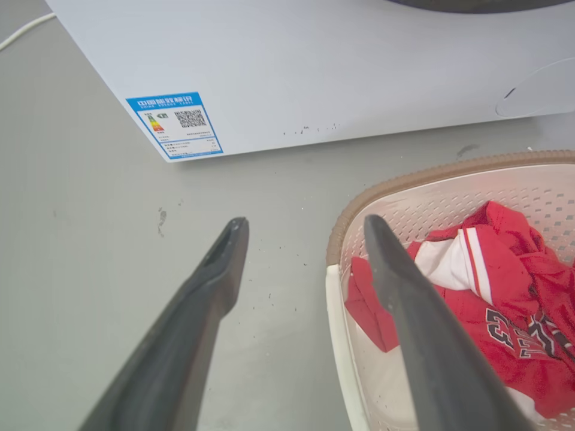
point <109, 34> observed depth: 234 mm
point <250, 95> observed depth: 300 mm
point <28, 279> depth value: 414 mm
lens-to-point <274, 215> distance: 413 mm
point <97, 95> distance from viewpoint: 531 mm
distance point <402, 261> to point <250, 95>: 269 mm
